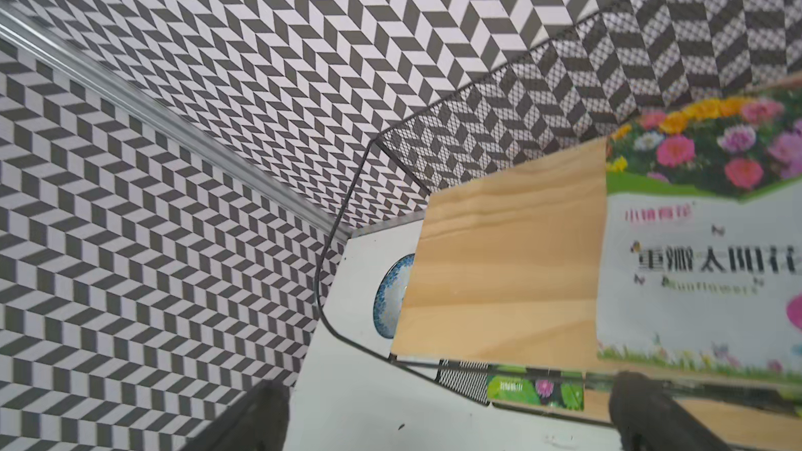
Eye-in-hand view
(1) How far does the top board at pixel 505,256 sit from the gripper fingertips in centimetres?
Solution: approximately 15.3 cm
